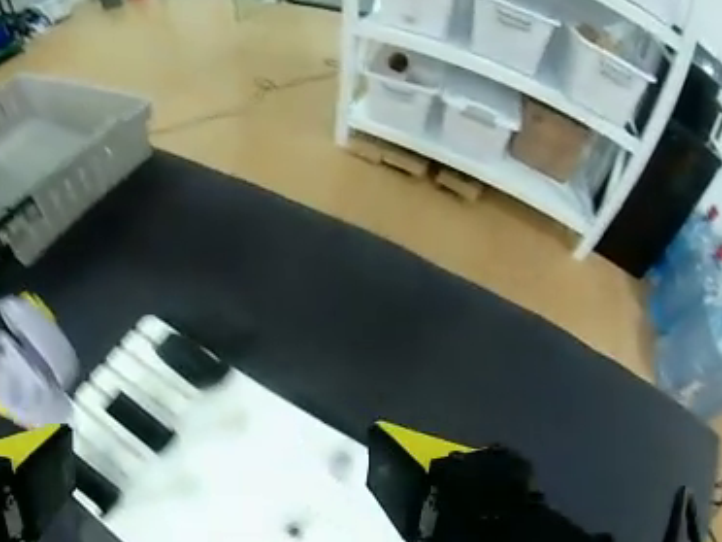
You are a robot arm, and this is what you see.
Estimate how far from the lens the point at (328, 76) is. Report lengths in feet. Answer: The depth is 7.2 feet.
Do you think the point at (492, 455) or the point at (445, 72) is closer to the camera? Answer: The point at (492, 455), by the look of it.
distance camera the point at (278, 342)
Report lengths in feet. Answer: Maybe 1.1 feet.
